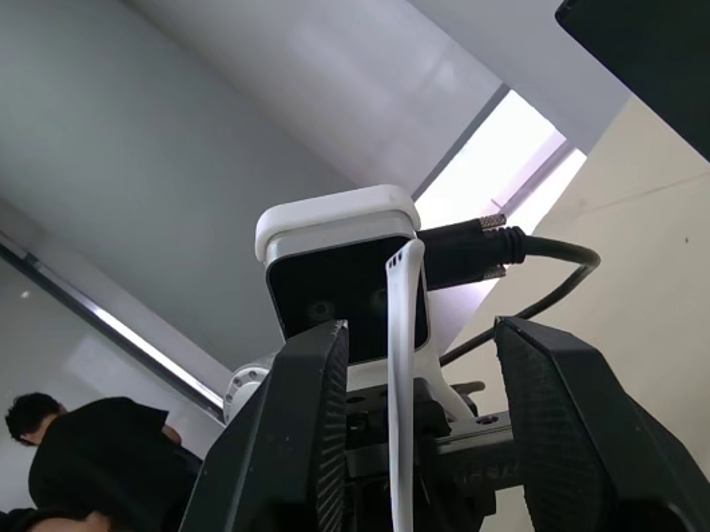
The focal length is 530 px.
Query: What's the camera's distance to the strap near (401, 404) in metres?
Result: approx. 0.112 m
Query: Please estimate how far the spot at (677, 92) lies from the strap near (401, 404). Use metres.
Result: approx. 0.117 m
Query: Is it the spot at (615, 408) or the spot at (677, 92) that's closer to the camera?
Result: the spot at (615, 408)
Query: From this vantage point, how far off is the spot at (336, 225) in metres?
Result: approx. 0.140 m
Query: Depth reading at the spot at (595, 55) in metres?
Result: approx. 0.147 m
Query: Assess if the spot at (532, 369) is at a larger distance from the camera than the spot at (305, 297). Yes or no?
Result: no
